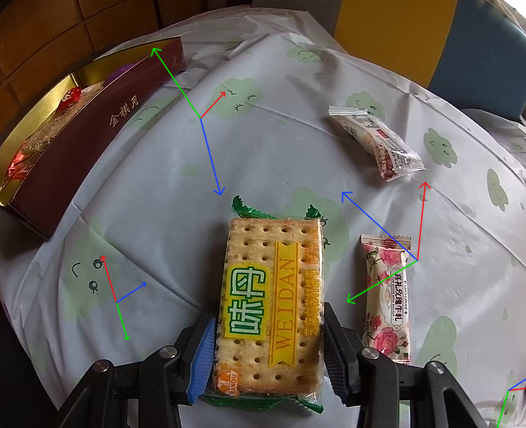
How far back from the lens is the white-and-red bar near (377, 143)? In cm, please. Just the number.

16.7

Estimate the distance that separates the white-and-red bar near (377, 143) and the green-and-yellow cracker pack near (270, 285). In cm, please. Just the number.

14.2

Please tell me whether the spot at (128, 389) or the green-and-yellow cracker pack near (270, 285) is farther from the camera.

green-and-yellow cracker pack near (270, 285)

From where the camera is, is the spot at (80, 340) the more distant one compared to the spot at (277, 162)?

No.

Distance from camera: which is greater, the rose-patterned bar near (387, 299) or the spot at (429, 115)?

spot at (429, 115)

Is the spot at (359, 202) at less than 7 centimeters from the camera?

No.

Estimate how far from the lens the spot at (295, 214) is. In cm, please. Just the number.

14.8

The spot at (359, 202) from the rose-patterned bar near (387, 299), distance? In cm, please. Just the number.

7.2

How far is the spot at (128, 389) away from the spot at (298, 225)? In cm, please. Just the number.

10.6

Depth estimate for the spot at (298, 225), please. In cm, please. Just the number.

11.8

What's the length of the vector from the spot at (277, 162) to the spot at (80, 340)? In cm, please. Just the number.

18.4

